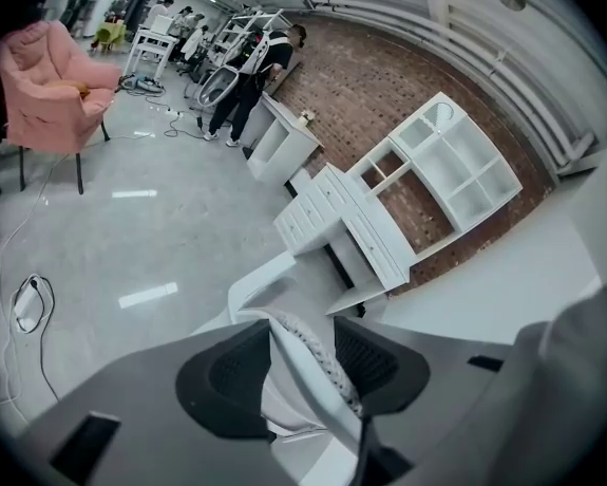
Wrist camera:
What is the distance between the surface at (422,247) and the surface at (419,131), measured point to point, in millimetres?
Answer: 1039 mm
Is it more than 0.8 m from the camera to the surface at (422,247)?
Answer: Yes
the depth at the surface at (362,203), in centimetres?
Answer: 113.4 cm
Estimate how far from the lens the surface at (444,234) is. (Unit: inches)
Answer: 46.9 in
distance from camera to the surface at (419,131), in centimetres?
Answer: 99.1 cm
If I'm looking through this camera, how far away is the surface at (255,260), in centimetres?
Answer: 112.4 cm
